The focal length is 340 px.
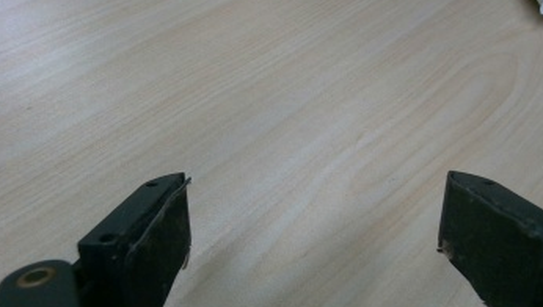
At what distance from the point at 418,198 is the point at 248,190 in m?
0.069

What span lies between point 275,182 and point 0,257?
0.099 metres

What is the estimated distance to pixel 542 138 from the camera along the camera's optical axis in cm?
15.2

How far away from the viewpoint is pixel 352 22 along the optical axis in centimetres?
18.9

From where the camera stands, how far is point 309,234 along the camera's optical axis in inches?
4.96

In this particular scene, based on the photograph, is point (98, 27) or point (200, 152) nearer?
point (200, 152)

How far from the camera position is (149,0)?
0.192 m

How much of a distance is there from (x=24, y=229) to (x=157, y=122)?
6.2 cm

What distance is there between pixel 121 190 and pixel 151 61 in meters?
0.068

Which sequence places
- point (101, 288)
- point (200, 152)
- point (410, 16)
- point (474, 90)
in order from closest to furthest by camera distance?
1. point (101, 288)
2. point (200, 152)
3. point (474, 90)
4. point (410, 16)

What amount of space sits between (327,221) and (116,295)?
0.268 feet

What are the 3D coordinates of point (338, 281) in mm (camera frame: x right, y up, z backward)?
(24, -45, -117)

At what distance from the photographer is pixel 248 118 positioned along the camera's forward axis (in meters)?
0.153

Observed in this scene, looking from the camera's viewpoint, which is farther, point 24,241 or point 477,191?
point 24,241

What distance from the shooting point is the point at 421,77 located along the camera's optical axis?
169 millimetres

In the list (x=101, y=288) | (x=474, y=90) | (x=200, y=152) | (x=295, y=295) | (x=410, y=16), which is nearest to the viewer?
(x=101, y=288)

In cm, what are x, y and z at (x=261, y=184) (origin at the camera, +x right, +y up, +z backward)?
(-0.4, -1.2, -13.6)

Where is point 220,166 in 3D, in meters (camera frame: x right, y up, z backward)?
(-0.021, -0.006, -0.140)

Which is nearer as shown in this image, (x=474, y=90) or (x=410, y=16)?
(x=474, y=90)

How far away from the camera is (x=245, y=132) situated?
0.149 m

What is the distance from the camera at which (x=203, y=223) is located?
0.418 ft

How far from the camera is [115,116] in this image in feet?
0.496

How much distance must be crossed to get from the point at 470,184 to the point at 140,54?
155 mm
